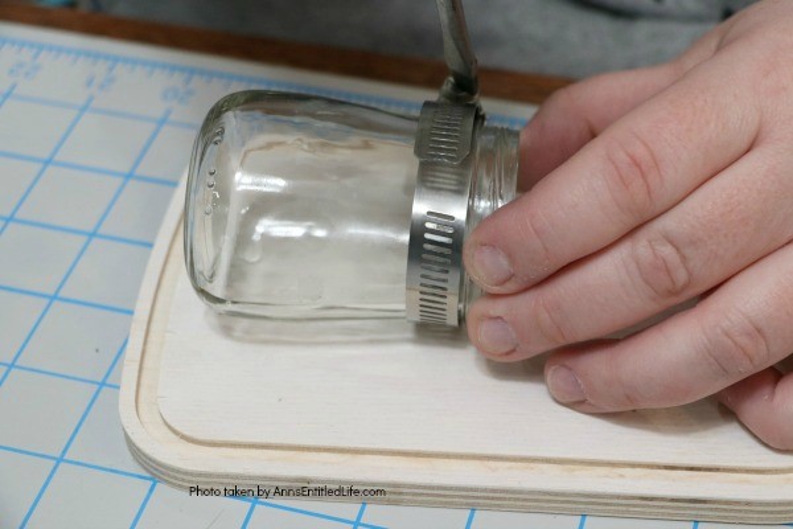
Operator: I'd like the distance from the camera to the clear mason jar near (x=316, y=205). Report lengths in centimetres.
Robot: about 35.4 cm
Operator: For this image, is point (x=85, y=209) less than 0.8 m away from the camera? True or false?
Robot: true
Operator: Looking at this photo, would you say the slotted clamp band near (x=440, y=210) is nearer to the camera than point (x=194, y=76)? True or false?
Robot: true
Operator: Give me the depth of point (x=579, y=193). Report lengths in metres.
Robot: about 0.309 m
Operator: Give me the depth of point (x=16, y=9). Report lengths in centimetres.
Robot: about 47.1 cm
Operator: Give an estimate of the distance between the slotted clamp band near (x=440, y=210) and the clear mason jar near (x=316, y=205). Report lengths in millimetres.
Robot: about 40 mm
